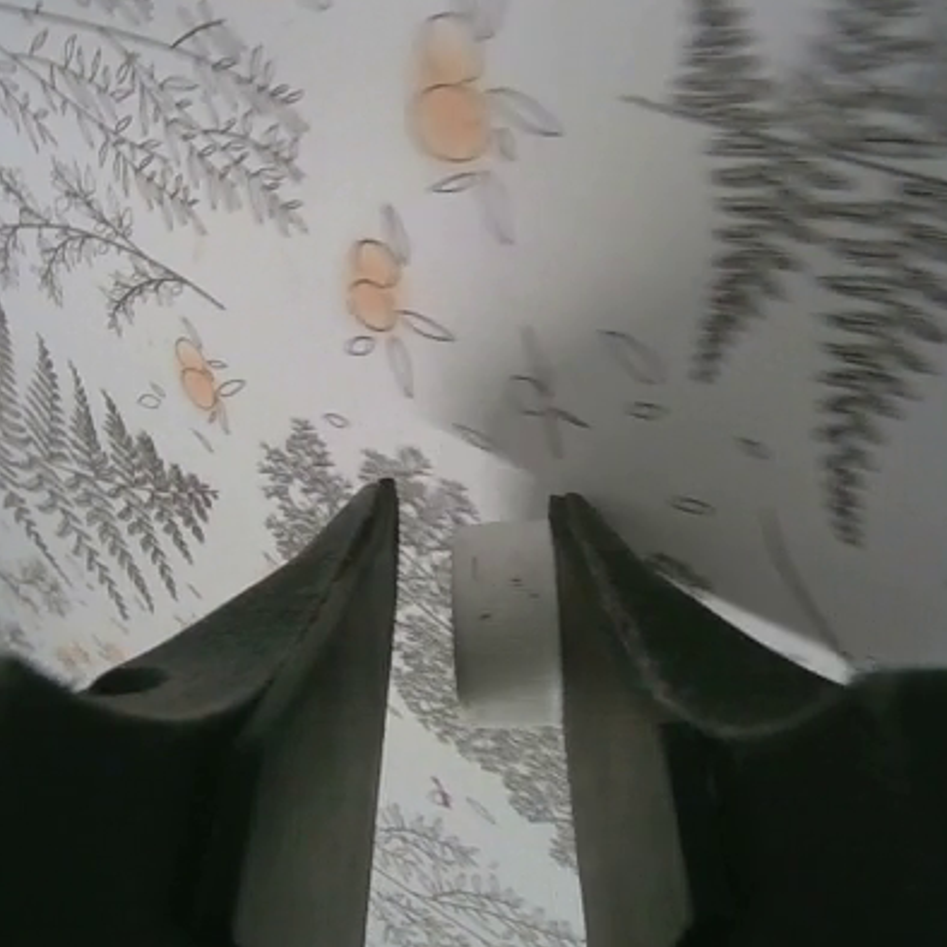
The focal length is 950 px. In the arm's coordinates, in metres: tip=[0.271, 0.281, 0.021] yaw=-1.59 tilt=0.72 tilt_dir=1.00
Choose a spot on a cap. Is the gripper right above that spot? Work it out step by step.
Cap: at (508, 621)
Where the gripper would land: (474, 509)
Gap right in the picture ≈ 0.014 m
Gap up in the picture ≈ -0.009 m
Picture right, in the arm's axes = (cos(yaw), sin(yaw)) = (cos(-1.59), sin(-1.59)) = (-0.019, -1.000)
Picture up, in the arm's axes = (-sin(yaw), cos(yaw)) = (1.000, -0.019)
Move = gap right * picture right + gap up * picture up = 0.014 * (-0.019, -1.000) + (-0.009) * (1.000, -0.019) = (-0.009, -0.014) m
New position = tip + move = (0.271, 0.281) + (-0.009, -0.014) = (0.262, 0.267) m
Length of the move = sqrt((-0.009)^2 + (-0.014)^2) = 0.017 m
Lined up (within 0.02 m)? 0.017 < 0.02, so yes
